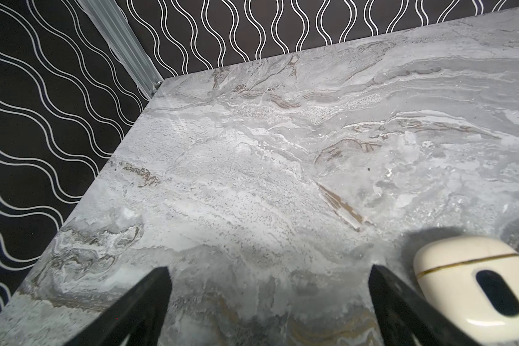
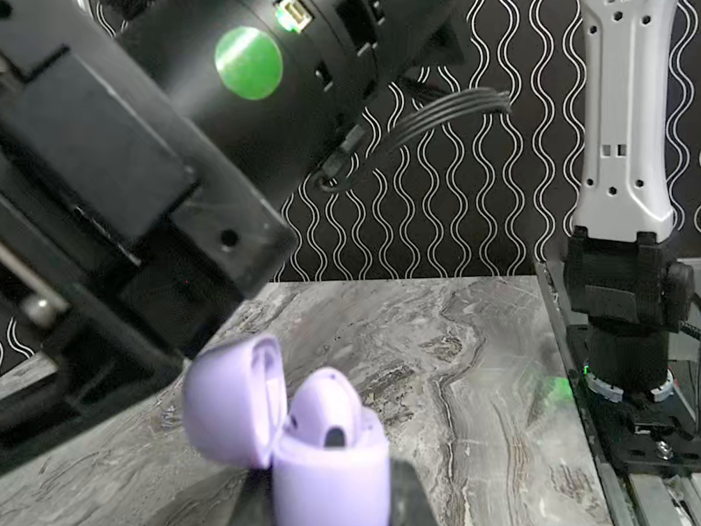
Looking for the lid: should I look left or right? left
